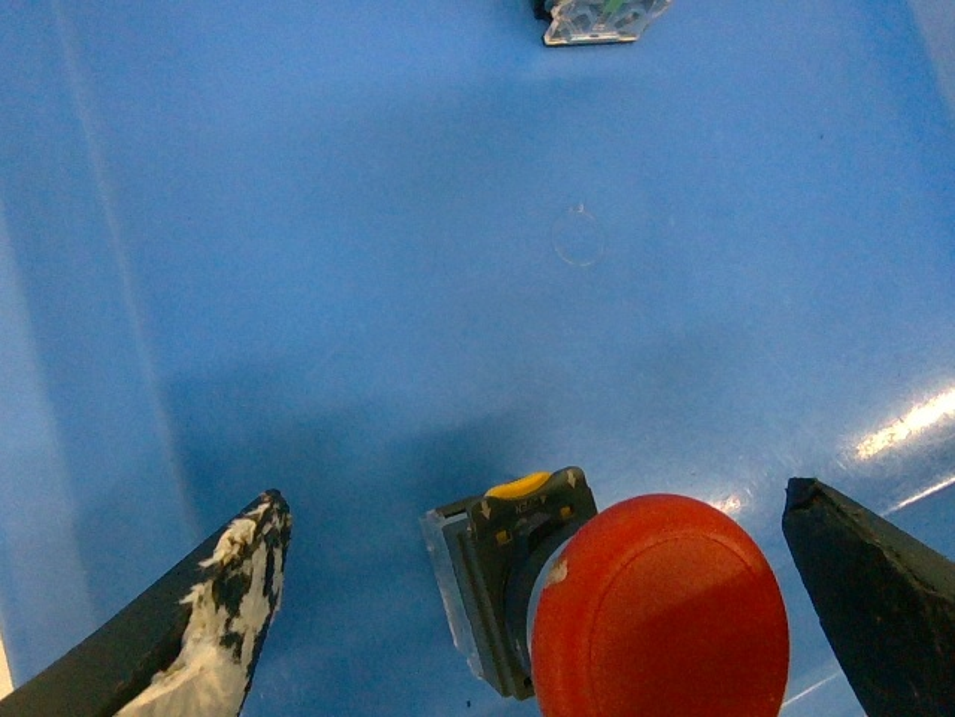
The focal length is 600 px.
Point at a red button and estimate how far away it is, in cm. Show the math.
Location: (661, 619)
Opposite edges: (539, 605), (782, 605)
Span in the image = 782 - 539 = 243 px
Physical span: about 3.2 cm
Depth = focal length * physical span / span in the image = 600 * 3.2 / 243 = 7.9 cm
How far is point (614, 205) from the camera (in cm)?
17.5
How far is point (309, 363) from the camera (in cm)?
14.0
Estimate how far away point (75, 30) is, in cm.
13.3
